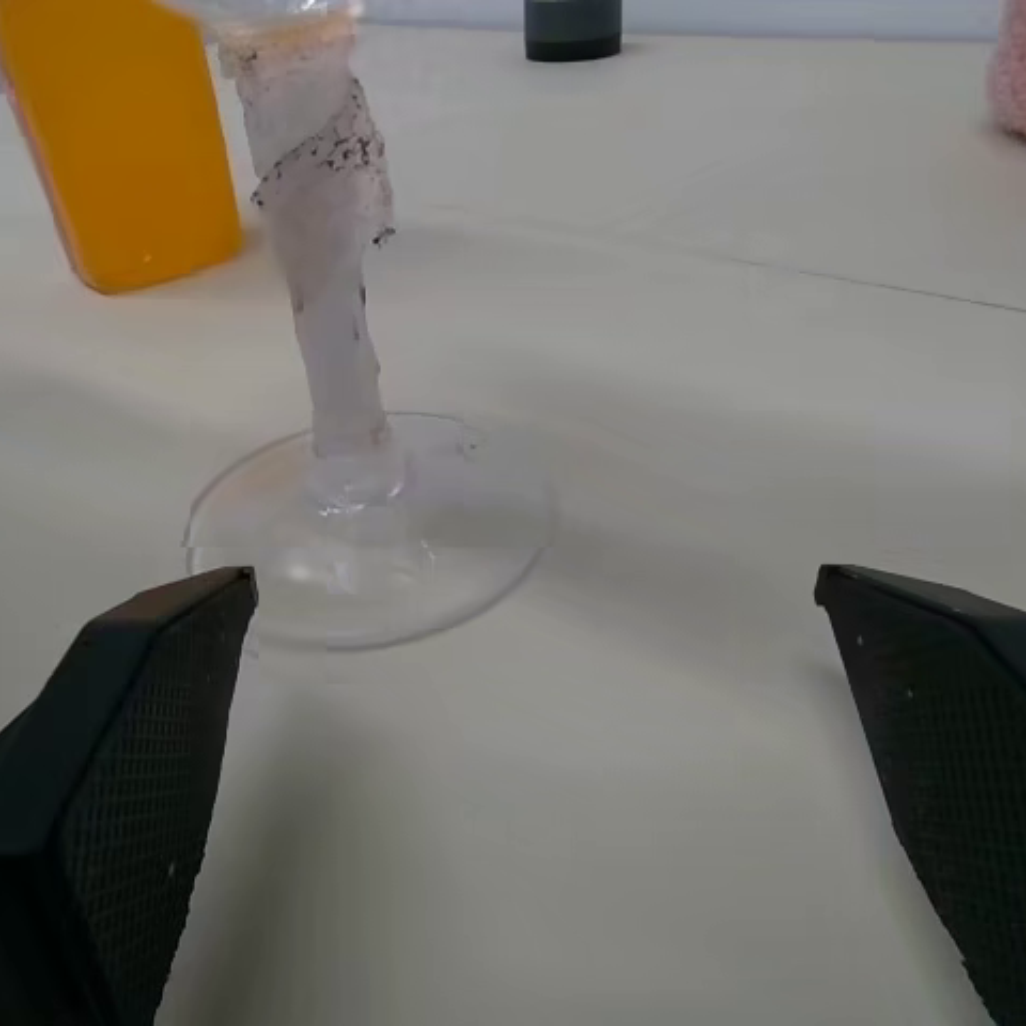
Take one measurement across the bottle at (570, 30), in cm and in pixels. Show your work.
Actual span: about 5.9 cm
Opposite edges: (526, 30), (620, 30)
Span in pixels = 620 - 526 = 94 px
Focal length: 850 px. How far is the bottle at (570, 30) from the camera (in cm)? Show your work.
Depth = focal length * actual span / span in pixels = 850 * 5.9 / 94 = 53.4 cm
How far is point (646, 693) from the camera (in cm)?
12.4
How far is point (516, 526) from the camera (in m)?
0.158
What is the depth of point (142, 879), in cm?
6.7
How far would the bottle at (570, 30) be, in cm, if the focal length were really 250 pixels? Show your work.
Depth = focal length * actual span / span in pixels = 250 * 5.9 / 94 = 15.7 cm
